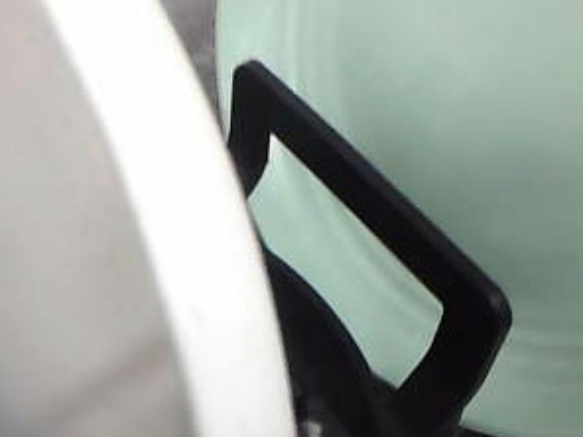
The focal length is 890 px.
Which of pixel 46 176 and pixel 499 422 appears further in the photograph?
pixel 499 422

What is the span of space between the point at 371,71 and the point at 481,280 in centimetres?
10.2

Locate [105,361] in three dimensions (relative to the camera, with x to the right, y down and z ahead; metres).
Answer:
(-0.030, 0.023, 0.144)

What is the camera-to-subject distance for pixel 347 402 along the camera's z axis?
252 mm

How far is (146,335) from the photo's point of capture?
5.31 inches

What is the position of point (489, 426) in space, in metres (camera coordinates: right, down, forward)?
(0.052, 0.055, 0.238)

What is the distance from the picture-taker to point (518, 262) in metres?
0.252

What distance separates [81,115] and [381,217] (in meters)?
0.113

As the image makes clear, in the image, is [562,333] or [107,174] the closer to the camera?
[107,174]

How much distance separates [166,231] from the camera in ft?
0.255

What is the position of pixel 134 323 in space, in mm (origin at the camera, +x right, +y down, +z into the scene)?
(-24, 16, 136)

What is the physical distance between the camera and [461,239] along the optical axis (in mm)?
267

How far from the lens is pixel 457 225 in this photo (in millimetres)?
268

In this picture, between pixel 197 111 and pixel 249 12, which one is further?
pixel 249 12

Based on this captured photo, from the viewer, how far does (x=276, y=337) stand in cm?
8.8

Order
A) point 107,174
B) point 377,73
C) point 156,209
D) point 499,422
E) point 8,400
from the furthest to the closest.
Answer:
point 377,73 > point 499,422 > point 8,400 > point 107,174 > point 156,209

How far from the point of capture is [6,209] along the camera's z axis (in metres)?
0.155

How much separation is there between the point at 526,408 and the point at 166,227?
7.02 inches

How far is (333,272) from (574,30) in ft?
0.317

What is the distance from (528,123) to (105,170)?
151mm

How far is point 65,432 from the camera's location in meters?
0.155

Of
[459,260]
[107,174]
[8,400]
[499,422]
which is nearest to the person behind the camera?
[107,174]

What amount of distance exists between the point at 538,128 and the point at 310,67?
89 millimetres
